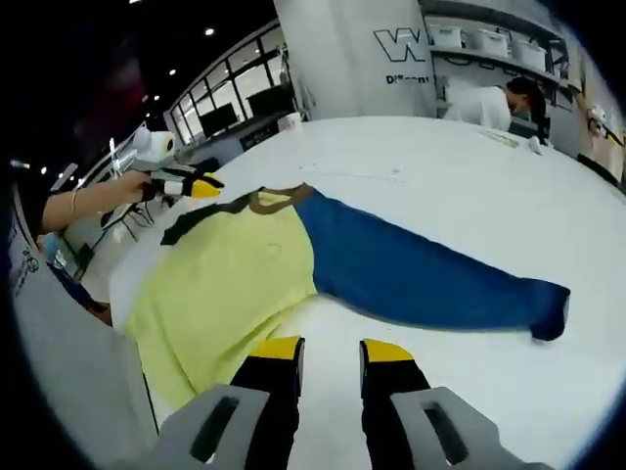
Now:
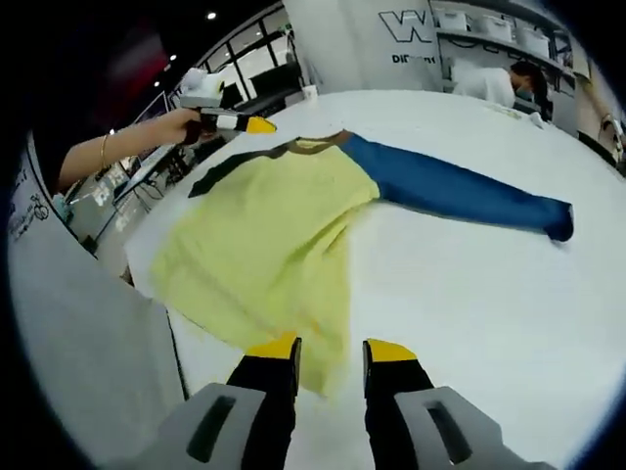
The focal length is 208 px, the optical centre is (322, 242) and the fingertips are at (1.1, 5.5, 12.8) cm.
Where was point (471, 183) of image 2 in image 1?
[440, 266]
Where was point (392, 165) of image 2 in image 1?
[346, 241]
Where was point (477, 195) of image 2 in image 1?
[445, 284]
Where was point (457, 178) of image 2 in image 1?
[423, 259]
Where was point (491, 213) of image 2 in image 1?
[460, 311]
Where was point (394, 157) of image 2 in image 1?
[353, 224]
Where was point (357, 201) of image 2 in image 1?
[292, 299]
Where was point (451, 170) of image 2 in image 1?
[418, 247]
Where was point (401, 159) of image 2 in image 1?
[360, 228]
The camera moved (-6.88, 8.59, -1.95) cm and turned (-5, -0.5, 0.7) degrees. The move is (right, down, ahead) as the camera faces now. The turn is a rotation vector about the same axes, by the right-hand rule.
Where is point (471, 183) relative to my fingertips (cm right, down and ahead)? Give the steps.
In image 1: (440, 266)
Lens distortion: too large to triangulate
Estimated depth ≈ 21.6 cm
Right of the camera ≈ 19.8 cm
Down from the camera ≈ -7.9 cm
From the fingertips = (right, down, depth) - fingertips = (19.8, -7.9, 21.6) - (1.1, 5.5, 12.8) = (18.7, -13.4, 8.8) cm
Would closing now pinch that exact spot? no
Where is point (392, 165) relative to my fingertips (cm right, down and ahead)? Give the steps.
In image 1: (346, 241)
Lens distortion: too large to triangulate
Estimated depth ≈ 27.4 cm
Right of the camera ≈ 10.1 cm
Down from the camera ≈ -11.1 cm
From the fingertips = (right, down, depth) - fingertips = (10.1, -11.1, 27.4) - (1.1, 5.5, 12.8) = (9.0, -16.6, 14.6) cm
Would closing now pinch that exact spot? no
